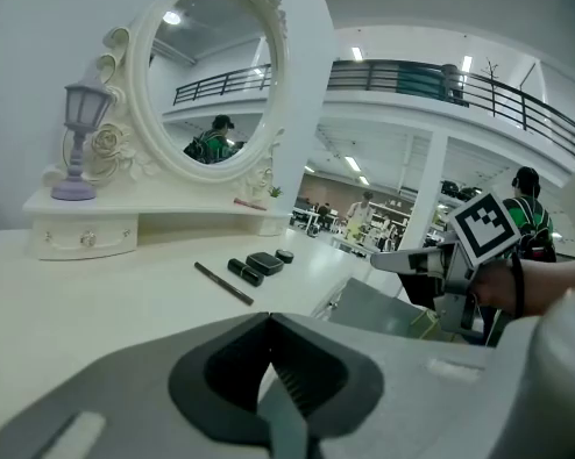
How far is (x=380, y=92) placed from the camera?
6.794 feet

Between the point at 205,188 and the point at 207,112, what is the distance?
15.313ft

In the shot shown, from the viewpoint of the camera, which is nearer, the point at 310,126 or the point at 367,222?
the point at 310,126

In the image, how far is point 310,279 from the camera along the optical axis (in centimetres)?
39.2

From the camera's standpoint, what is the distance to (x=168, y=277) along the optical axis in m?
0.230

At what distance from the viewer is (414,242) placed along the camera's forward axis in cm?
209.0

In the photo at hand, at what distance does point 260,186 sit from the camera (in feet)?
2.103

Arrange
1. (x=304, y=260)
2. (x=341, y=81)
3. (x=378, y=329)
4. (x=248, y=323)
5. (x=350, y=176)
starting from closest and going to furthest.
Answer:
(x=248, y=323)
(x=304, y=260)
(x=378, y=329)
(x=341, y=81)
(x=350, y=176)

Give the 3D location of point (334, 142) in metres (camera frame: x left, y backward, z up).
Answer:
(-1.141, -3.871, 2.041)

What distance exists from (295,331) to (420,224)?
2617mm

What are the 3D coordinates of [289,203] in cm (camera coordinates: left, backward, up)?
(-1.1, -96.2, 14.1)

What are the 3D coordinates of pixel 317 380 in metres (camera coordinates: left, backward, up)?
(-0.015, -0.067, -0.070)

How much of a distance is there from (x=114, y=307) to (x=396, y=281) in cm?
277.2

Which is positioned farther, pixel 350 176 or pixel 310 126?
pixel 350 176

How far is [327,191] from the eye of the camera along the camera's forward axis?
4.906 m

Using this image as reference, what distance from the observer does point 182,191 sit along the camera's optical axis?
1.316ft

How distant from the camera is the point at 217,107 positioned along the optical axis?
3.570 m

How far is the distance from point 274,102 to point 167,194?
508 mm

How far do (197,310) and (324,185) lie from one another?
200.43 inches

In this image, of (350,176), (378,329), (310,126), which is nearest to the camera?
(310,126)

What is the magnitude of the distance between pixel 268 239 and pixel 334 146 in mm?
4091

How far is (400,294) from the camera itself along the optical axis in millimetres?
2301

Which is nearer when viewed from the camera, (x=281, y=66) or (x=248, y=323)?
(x=248, y=323)
